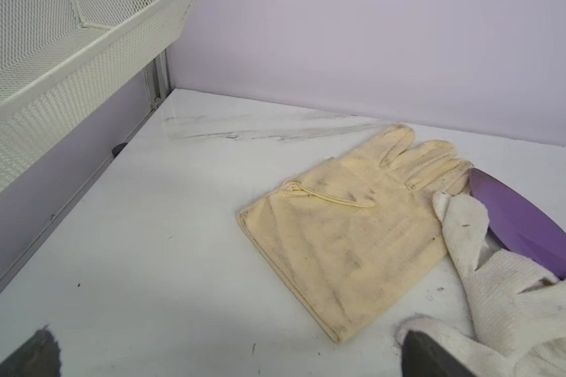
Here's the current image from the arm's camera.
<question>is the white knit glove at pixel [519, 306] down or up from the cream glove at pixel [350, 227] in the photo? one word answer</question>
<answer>Down.</answer>
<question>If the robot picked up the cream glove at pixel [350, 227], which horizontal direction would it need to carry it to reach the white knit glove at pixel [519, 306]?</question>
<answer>Right.</answer>
